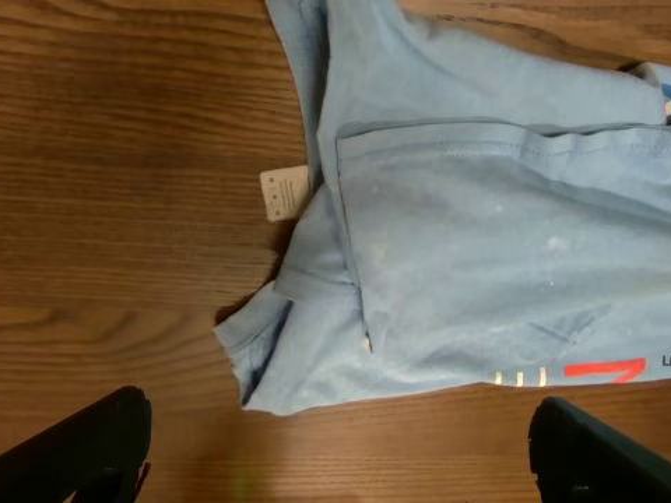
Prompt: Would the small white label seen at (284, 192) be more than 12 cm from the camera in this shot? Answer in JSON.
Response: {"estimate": true}

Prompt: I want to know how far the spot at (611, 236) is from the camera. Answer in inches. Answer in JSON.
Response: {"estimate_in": 8.8}

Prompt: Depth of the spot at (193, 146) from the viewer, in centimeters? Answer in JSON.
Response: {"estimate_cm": 21.3}

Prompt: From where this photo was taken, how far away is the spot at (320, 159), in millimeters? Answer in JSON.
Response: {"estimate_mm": 219}

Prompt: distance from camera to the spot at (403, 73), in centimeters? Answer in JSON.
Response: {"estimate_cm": 20.5}

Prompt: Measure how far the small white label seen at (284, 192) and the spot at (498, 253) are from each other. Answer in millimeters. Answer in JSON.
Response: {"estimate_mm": 111}

